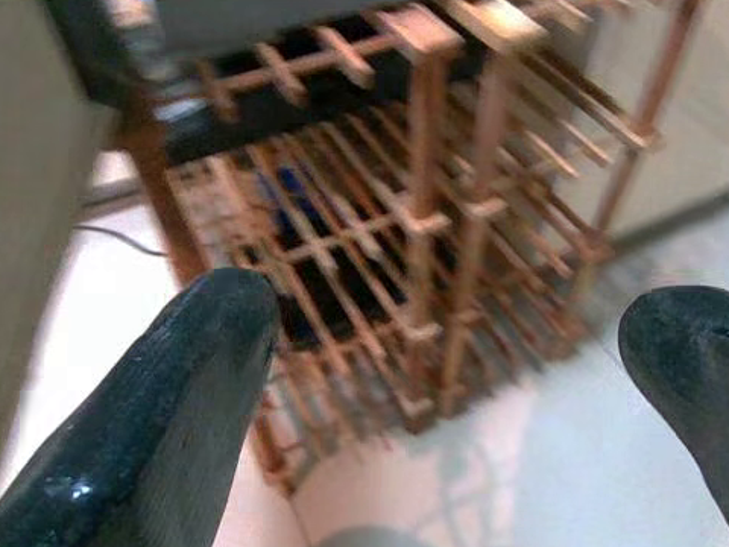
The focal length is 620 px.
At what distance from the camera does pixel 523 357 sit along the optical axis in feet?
2.98

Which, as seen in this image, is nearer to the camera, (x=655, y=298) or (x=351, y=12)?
(x=655, y=298)

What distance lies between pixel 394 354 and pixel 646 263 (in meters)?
0.50

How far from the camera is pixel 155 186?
41.3cm

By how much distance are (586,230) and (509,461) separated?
32.7 cm

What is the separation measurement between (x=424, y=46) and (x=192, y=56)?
0.497 feet

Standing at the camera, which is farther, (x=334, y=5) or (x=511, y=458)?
(x=511, y=458)

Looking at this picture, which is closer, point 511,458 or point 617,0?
point 617,0

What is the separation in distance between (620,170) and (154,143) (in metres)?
0.47

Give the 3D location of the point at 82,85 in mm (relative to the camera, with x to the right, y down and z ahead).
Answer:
(-155, -104, 348)

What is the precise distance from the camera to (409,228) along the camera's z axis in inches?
21.24

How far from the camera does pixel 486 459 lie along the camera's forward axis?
32.50 inches

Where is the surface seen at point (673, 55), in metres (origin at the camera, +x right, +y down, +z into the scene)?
(0.276, -0.195, 0.524)

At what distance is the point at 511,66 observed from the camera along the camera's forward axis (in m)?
0.44

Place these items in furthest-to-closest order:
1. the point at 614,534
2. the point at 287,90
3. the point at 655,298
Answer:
the point at 614,534 > the point at 287,90 > the point at 655,298

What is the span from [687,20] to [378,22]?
0.893 feet

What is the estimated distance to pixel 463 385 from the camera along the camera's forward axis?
81.9 cm

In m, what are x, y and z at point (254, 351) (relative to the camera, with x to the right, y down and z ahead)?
(-0.016, 0.012, 0.093)

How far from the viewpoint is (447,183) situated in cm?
53.0

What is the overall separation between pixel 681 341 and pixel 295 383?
0.78 metres

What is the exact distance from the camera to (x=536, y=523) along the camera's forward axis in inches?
30.50

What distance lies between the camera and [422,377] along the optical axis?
77.7 centimetres

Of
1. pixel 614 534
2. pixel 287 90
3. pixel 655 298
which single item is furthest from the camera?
pixel 614 534
